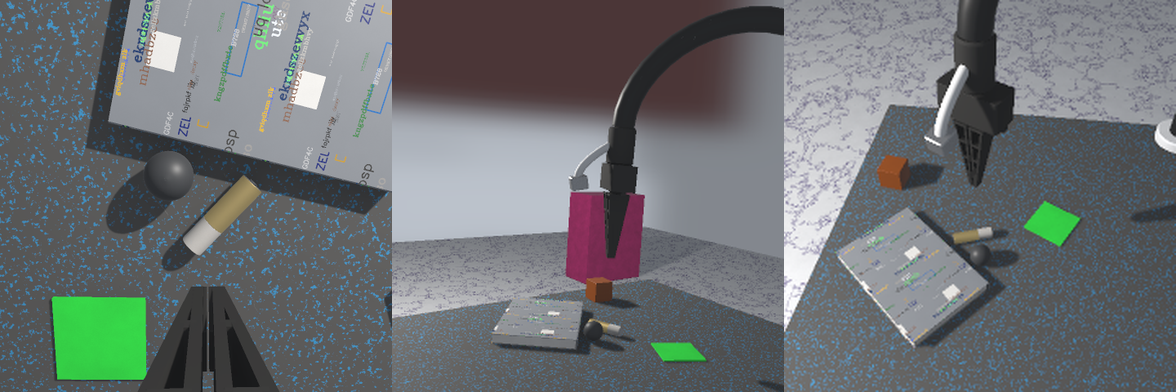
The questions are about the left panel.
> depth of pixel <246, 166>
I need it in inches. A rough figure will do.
10
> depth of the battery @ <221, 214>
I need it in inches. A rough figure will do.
10
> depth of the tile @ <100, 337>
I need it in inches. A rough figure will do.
11
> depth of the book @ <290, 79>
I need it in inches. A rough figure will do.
9
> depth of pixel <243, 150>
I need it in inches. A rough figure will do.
9
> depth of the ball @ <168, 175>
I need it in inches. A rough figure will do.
9
